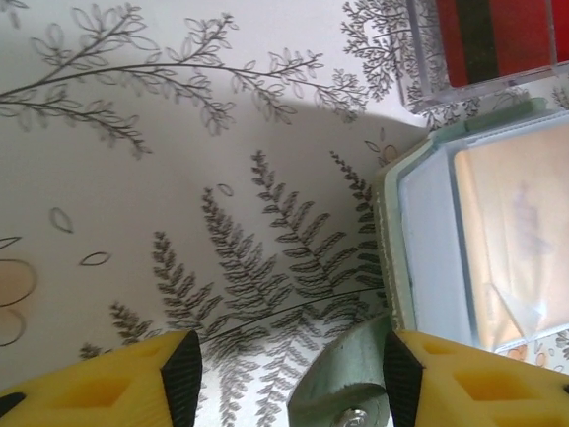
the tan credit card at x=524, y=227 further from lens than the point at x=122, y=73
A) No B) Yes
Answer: B
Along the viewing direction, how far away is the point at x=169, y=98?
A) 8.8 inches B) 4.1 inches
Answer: B
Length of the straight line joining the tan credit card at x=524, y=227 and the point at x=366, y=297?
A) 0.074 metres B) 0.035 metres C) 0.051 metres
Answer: A
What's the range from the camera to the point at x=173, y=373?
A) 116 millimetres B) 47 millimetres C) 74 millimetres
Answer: C
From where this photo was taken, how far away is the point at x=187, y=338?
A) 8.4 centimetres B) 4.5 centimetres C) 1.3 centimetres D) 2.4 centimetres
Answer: A
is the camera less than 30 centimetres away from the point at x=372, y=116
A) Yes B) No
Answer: A
